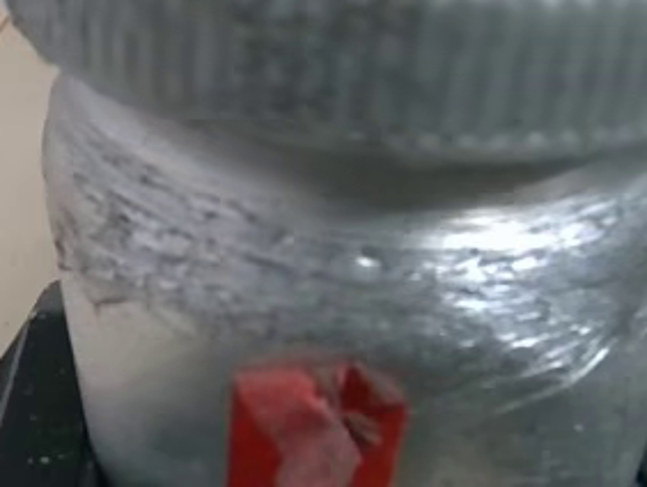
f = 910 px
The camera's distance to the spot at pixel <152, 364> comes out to 57mm.
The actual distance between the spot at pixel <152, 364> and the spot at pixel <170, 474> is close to 8mm.
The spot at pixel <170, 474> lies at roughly 59mm from the camera.
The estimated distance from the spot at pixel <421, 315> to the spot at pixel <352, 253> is 5mm.
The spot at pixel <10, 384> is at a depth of 68mm.
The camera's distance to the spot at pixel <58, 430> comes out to 64mm.
